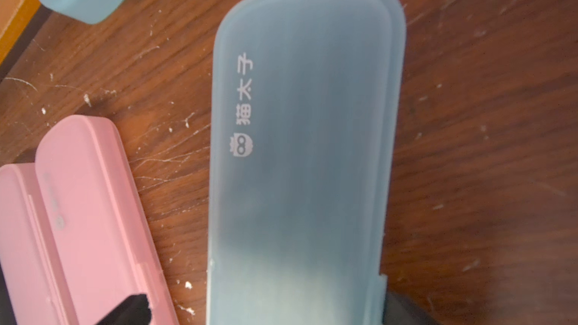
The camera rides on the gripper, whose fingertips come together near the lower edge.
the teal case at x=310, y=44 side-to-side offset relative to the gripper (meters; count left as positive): -0.019
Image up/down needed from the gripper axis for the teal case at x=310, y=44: up
